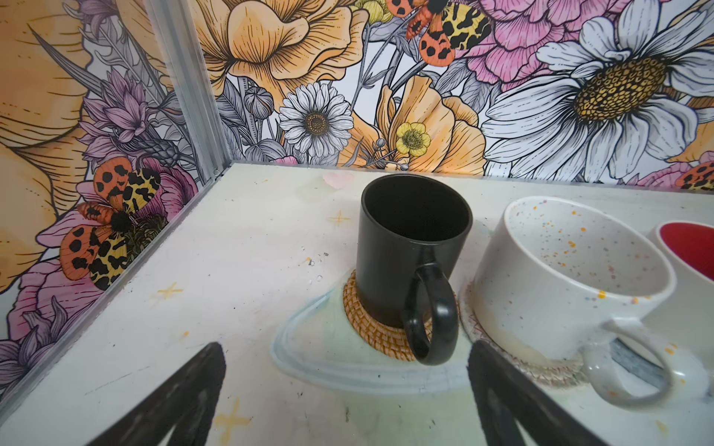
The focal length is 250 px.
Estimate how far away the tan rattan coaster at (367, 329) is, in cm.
20.8
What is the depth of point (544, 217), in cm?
20.1
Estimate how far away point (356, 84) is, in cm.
39.4
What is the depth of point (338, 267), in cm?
27.2
